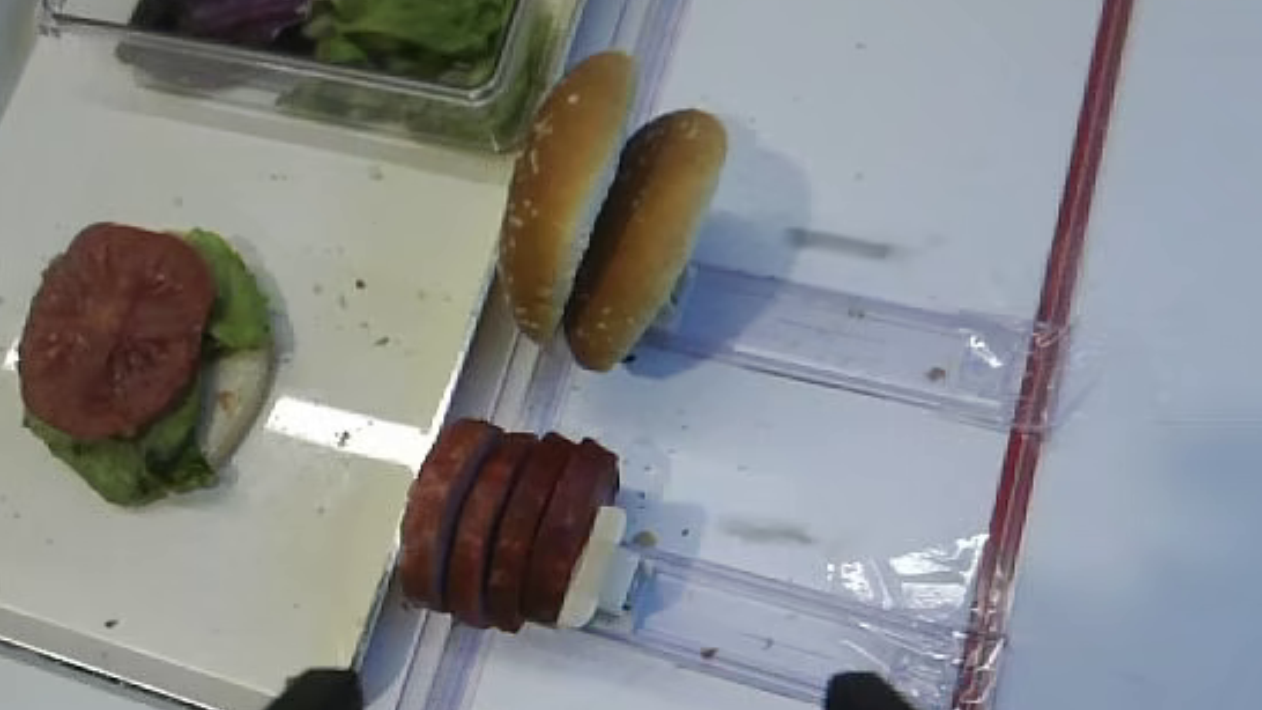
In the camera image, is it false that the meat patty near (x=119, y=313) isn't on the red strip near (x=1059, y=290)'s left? yes
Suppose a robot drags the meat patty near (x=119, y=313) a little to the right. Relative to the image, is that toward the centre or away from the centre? toward the centre
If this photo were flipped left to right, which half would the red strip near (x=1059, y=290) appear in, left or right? left
